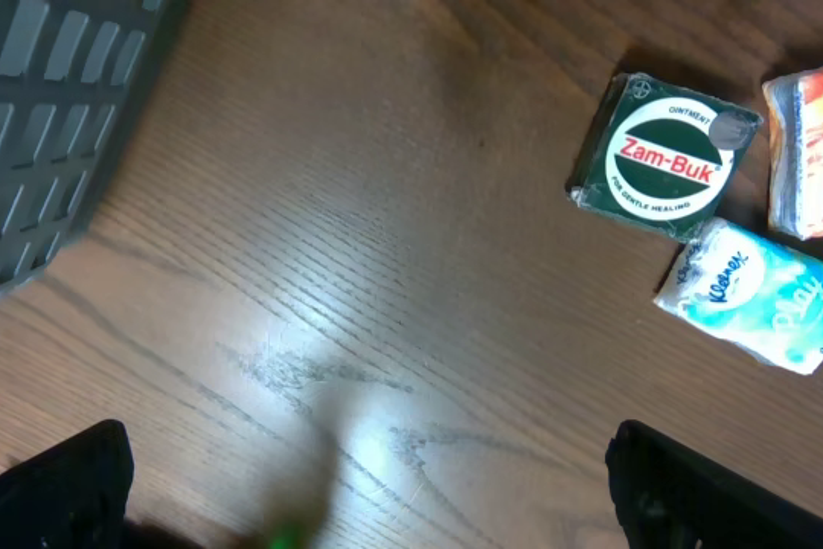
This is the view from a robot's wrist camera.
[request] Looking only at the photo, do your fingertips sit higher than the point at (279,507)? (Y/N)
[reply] Y.
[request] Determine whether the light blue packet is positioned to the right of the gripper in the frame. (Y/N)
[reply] Y
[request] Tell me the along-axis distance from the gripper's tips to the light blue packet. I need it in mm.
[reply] Roughly 135 millimetres ahead of the tips.
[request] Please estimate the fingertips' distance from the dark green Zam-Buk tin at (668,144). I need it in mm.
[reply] Roughly 215 millimetres.
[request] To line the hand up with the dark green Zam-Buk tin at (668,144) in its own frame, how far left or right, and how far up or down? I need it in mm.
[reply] Move the gripper 141 millimetres right and 27 millimetres up.
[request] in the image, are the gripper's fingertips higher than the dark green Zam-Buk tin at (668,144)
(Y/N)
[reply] N.
